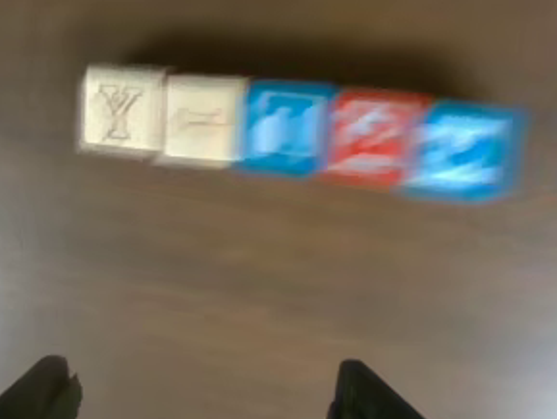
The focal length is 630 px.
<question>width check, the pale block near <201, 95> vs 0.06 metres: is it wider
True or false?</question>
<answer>False</answer>
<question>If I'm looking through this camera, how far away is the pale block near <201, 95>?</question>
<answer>Around 0.228 metres</answer>
